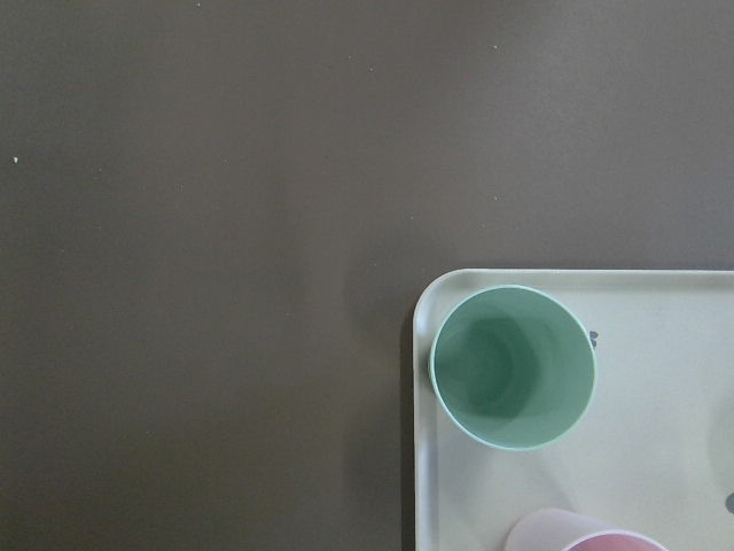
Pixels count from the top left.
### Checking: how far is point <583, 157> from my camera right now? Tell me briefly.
35.5 centimetres or so.

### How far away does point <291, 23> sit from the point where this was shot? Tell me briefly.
Depth: 36.5 centimetres.

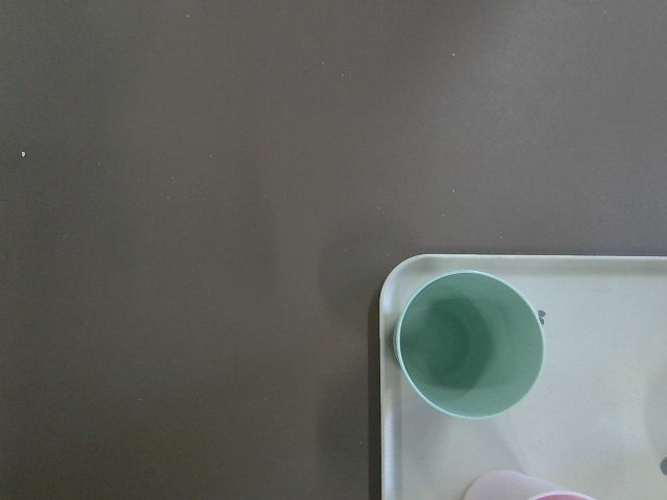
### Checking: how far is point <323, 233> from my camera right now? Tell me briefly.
34.5 centimetres or so.

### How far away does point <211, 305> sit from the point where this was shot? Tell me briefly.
Depth: 33.4 centimetres.

